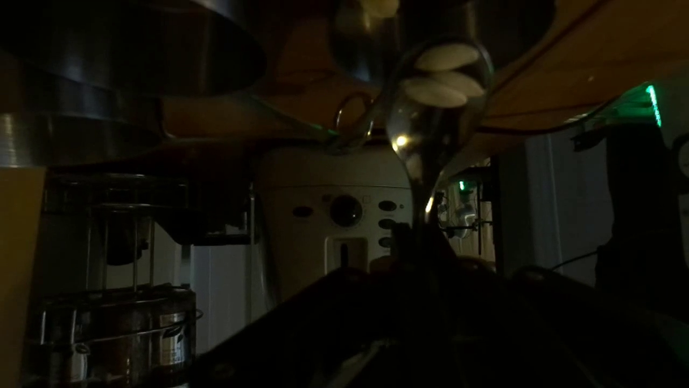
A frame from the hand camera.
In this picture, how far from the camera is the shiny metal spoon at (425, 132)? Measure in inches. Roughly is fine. 5
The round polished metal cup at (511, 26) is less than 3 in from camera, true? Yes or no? No.
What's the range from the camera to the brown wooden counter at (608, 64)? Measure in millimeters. 191
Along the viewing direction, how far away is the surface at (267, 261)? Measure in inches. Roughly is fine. 14
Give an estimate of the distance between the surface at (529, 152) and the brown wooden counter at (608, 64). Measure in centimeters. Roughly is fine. 218
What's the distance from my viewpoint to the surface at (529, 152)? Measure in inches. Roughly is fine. 86
